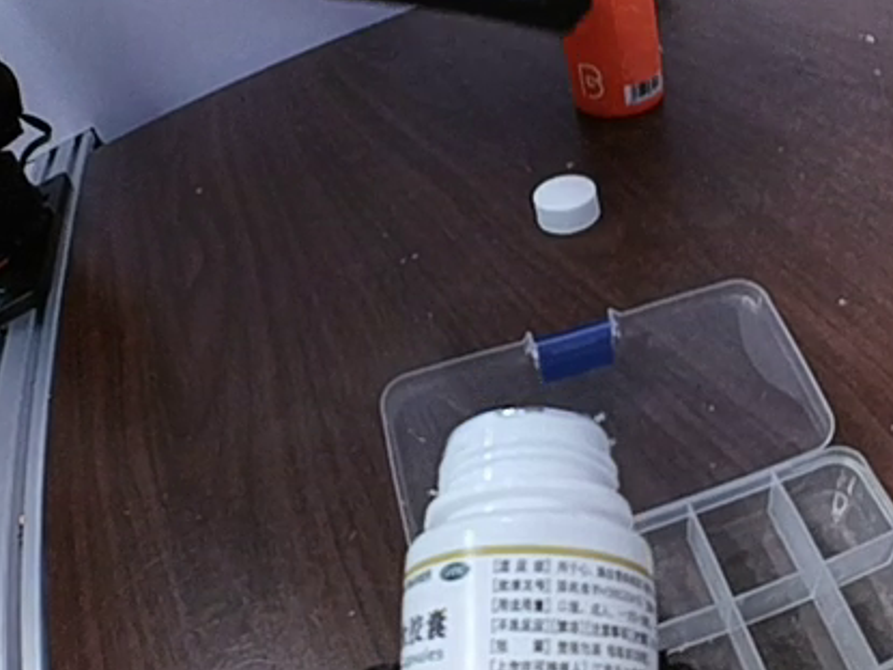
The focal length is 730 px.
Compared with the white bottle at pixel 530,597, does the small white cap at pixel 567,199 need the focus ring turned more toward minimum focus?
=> no
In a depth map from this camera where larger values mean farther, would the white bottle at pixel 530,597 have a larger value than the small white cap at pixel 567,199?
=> no
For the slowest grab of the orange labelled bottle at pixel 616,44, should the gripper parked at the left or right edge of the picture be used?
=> left
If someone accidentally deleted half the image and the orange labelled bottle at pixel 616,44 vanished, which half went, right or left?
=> right
